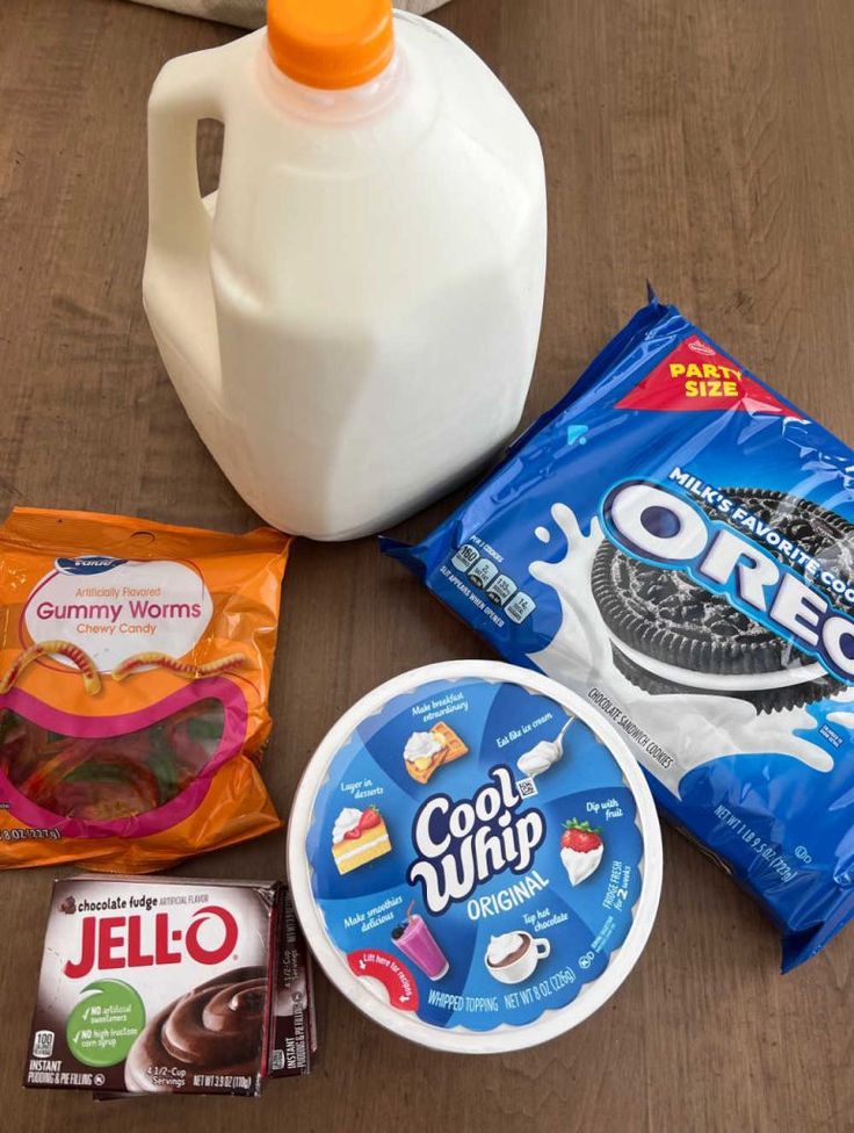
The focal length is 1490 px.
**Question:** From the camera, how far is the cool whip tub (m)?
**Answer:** 0.551 meters or so.

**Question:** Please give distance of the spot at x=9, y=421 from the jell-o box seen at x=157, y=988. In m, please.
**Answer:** They're about 0.263 meters apart.

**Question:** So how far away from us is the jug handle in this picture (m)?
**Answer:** Close to 0.559 meters.

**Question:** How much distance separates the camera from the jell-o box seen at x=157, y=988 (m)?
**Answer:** It's 0.544 meters away.

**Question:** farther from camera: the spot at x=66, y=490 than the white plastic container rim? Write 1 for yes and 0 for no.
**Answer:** 1

